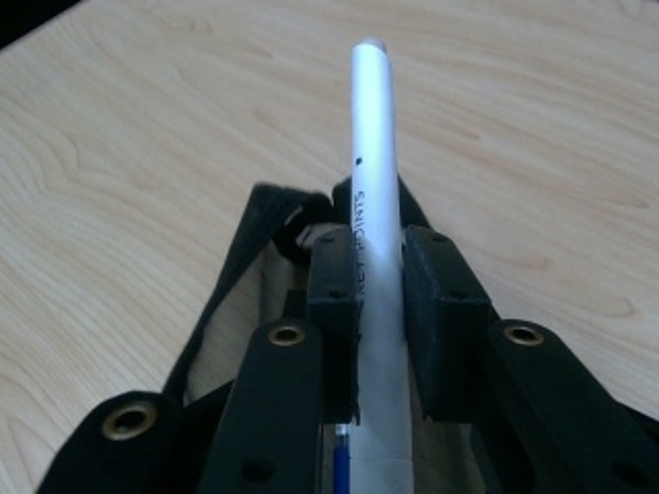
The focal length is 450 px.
Q1. What's the 3D distance pixel (575, 307) to pixel (202, 128)? No need to be exact.
A1. Roughly 258 millimetres

Q2. Calculate the distance from pixel (534, 73) to pixel (569, 143). No need to be exact.
A2. Roughly 68 millimetres

Q3. Give the range difference of pixel (583, 134) relative to pixel (575, 307). No need to be exact.
A3. Roughly 56 millimetres

Q4. From the camera, how far is pixel (641, 136)? No need to be exact.
A4. Roughly 261 millimetres

Q5. Which is nearer to us in this shot, pixel (569, 143) or pixel (202, 128)?
A5. Pixel (569, 143)

Q6. Straight-line distance, pixel (583, 134) to pixel (641, 136)? No need to be exact.
A6. Roughly 32 millimetres

Q7. What's the depth to pixel (423, 159)? No need to be exact.
A7. Roughly 274 millimetres

